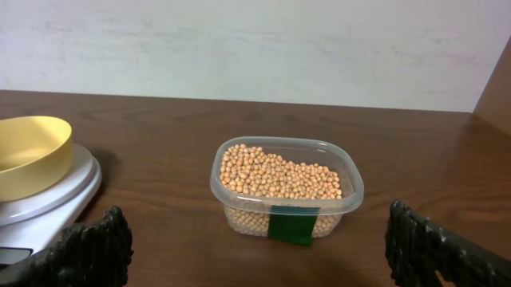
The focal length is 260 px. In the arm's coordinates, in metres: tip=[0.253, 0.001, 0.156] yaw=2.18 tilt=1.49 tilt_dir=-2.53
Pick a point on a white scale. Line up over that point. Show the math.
White scale: at (36, 215)
Where the gripper would land: below the image
Error right in the image: about -0.221 m
Error up in the image: about 0.126 m
Image right, in the arm's axes = (cos(yaw), sin(yaw)) = (cos(2.18), sin(2.18)) = (-0.572, 0.820)
Image up, in the arm's axes = (-sin(yaw), cos(yaw)) = (-0.820, -0.572)
Move = error right * image right + error up * image up = -0.221 * (-0.572, 0.820) + 0.126 * (-0.820, -0.572) = (0.023, -0.253) m
Target = tip + move = (0.253, 0.001) + (0.023, -0.253) = (0.276, -0.252) m
Distance to move = sqrt(0.023^2 + (-0.253)^2) = 0.254 m
Lined up already (within 0.02 m)? 0.254 >= 0.02, so no
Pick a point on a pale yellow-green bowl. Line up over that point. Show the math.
Pale yellow-green bowl: at (33, 128)
Where the gripper would land: below the image
Error right in the image: about -0.273 m
Error up in the image: about 0.219 m
Image right, in the arm's axes = (cos(yaw), sin(yaw)) = (cos(2.18), sin(2.18)) = (-0.572, 0.820)
Image up, in the arm's axes = (-sin(yaw), cos(yaw)) = (-0.820, -0.572)
Move = error right * image right + error up * image up = -0.273 * (-0.572, 0.820) + 0.219 * (-0.820, -0.572) = (-0.023, -0.349) m
Target = tip + move = (0.253, 0.001) + (-0.023, -0.349) = (0.230, -0.348) m
Distance to move = sqrt((-0.023)^2 + (-0.349)^2) = 0.350 m
Lined up already (within 0.02 m)? 0.350 >= 0.02, so no
